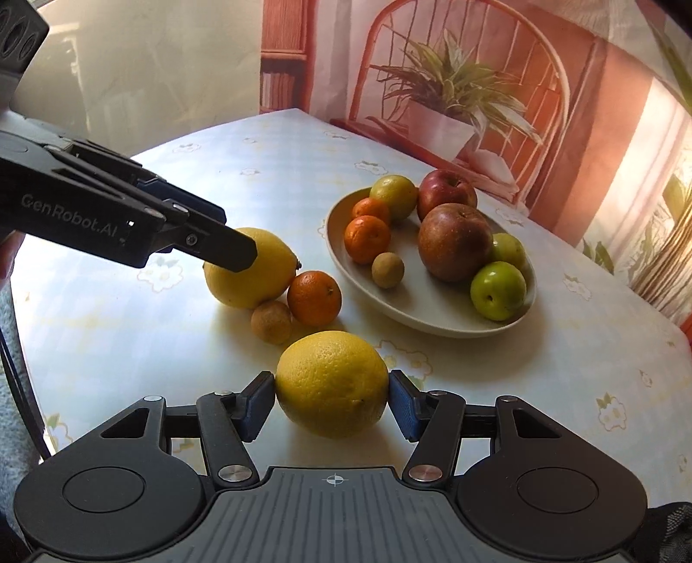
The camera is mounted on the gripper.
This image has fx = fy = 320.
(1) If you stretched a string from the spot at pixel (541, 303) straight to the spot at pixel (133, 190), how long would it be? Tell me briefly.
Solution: Around 32.8 cm.
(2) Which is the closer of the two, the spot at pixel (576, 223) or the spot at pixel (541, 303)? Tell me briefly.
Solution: Going with the spot at pixel (541, 303).
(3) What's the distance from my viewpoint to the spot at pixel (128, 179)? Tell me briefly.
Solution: Looks like 14.0 cm.
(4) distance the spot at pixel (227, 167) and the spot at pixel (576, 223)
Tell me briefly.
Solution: Around 56.9 cm.
